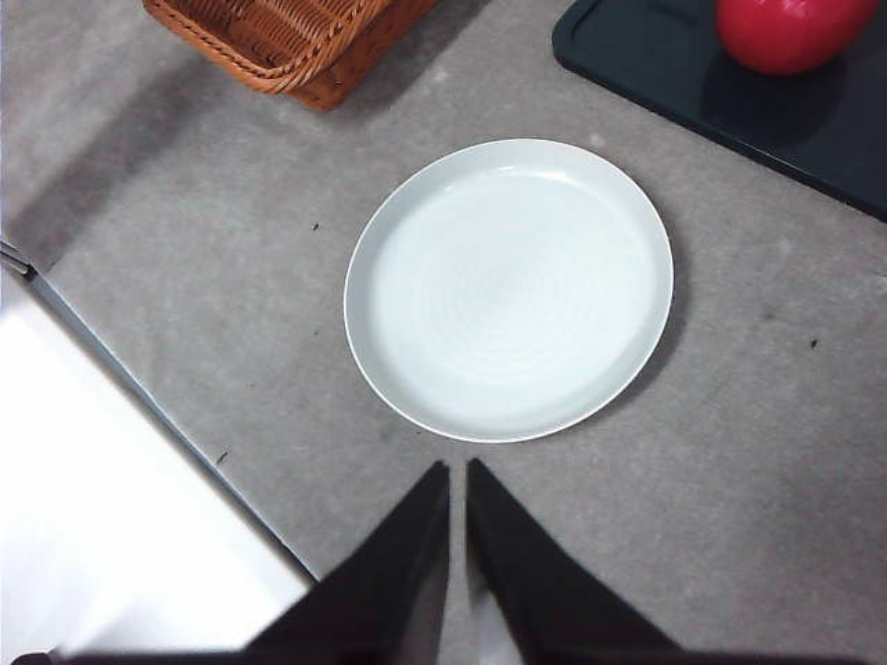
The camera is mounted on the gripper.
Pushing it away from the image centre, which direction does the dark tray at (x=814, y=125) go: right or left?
Right.
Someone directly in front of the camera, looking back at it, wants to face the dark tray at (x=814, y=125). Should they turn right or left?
Left.
